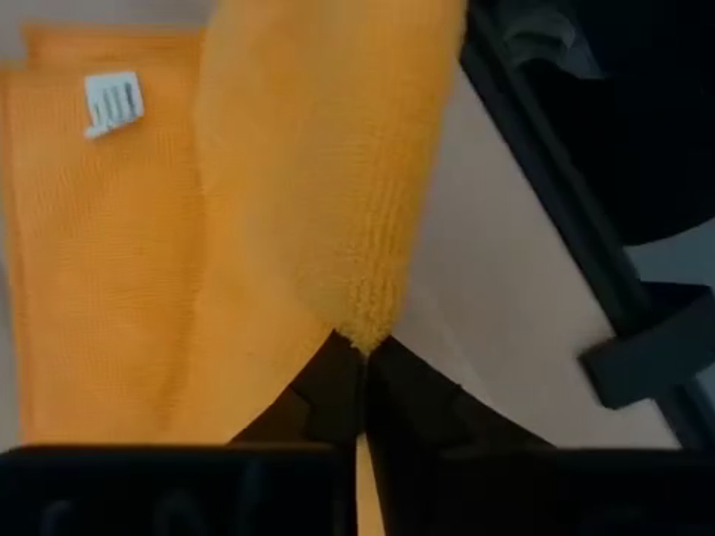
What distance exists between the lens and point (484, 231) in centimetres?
20.1

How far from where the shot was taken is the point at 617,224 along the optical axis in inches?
8.06

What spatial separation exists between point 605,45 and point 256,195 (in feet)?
0.514

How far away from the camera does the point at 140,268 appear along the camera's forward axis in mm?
182

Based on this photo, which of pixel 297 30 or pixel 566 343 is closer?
pixel 297 30

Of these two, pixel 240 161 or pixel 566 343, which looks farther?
pixel 566 343

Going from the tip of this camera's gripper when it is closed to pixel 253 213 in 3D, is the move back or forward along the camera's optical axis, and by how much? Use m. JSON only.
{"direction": "forward", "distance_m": 0.047}

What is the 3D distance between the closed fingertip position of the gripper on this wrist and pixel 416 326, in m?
0.090

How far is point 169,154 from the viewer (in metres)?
0.185

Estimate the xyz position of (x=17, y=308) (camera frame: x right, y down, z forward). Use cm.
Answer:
(-13.2, 1.6, 17.7)

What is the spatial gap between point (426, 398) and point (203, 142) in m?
0.147

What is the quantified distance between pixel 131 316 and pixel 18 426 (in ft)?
0.202

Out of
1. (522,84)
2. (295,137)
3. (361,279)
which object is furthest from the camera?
(522,84)

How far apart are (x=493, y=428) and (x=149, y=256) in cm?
15.7

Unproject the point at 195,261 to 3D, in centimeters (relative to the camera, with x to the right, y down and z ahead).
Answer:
(-6.3, -0.3, 18.5)

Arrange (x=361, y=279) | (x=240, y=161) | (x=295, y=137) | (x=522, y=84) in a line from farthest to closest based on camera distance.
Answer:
1. (x=522, y=84)
2. (x=240, y=161)
3. (x=295, y=137)
4. (x=361, y=279)

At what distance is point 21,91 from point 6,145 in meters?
0.022

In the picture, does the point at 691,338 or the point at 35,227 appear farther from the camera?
the point at 691,338

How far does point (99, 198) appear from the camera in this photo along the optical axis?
18.1 cm

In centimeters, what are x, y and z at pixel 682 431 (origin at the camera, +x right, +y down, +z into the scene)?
(13.6, 6.8, 20.9)

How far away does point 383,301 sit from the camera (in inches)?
4.22

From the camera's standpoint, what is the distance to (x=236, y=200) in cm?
16.7

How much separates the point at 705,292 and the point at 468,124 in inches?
4.69

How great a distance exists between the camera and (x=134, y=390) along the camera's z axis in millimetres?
181

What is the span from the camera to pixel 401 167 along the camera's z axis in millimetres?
114

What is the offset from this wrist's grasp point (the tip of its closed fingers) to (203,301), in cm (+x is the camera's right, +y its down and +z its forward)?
(-6.2, -0.7, 7.3)

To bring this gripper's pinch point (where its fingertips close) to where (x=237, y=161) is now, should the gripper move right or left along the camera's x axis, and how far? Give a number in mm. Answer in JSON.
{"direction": "left", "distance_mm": 44}
